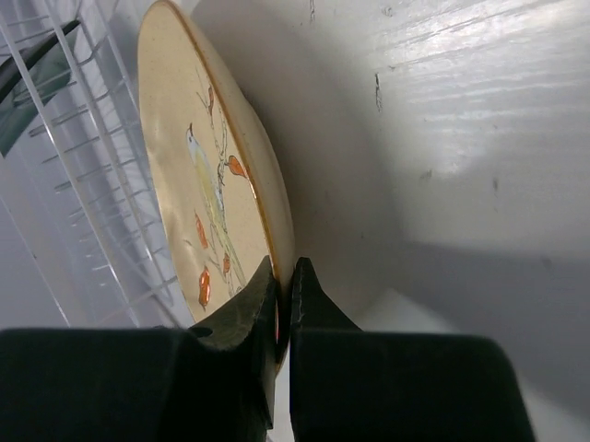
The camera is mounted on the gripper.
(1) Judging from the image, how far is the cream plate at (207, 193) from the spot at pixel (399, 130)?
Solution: 5.0 inches.
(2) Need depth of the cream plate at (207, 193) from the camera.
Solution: 8.0 inches.
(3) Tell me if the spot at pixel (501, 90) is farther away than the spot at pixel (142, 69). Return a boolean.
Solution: False
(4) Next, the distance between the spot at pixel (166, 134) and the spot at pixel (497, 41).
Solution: 7.7 inches.
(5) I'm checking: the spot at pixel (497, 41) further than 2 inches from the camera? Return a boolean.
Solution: True
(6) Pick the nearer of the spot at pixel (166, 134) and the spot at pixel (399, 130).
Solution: The spot at pixel (399, 130).
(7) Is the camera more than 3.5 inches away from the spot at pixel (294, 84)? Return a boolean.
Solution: True
